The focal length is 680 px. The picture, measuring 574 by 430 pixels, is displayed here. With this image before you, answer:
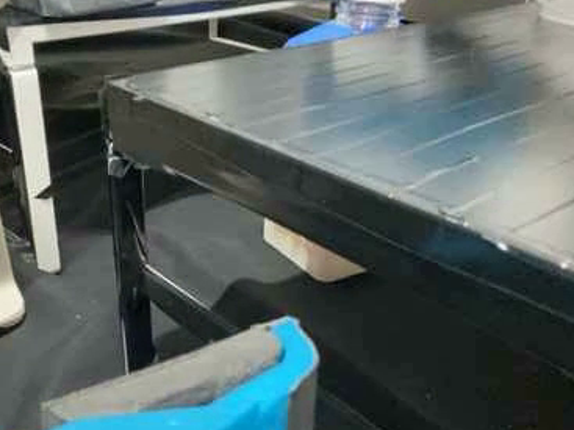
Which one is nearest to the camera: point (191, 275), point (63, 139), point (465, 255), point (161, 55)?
point (465, 255)

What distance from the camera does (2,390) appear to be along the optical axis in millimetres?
332

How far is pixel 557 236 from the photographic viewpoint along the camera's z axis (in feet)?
0.55

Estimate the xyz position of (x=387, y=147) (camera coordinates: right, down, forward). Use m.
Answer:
(0.030, -0.021, 0.218)

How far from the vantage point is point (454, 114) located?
25.0cm

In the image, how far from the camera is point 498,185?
0.637ft

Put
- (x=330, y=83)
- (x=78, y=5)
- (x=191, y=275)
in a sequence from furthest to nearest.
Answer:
(x=191, y=275)
(x=78, y=5)
(x=330, y=83)

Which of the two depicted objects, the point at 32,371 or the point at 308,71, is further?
the point at 32,371

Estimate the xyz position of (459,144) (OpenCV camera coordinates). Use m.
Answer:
(0.053, -0.022, 0.223)

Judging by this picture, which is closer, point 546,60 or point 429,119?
point 429,119

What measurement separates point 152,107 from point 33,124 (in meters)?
0.16

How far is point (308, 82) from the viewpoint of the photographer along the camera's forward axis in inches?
11.19

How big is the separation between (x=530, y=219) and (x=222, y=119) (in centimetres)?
10.7

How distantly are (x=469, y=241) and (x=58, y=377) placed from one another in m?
0.25

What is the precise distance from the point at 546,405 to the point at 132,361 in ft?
0.69

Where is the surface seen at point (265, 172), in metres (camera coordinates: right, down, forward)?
(-0.007, -0.013, 0.219)

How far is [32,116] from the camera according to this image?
0.38 m

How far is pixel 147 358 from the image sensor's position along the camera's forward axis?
0.34 meters

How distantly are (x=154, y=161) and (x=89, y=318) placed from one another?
6.39 inches

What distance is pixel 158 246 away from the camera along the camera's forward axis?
0.48 metres

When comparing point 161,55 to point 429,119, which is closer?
point 429,119

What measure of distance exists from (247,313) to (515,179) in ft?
0.79

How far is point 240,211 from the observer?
21.15 inches
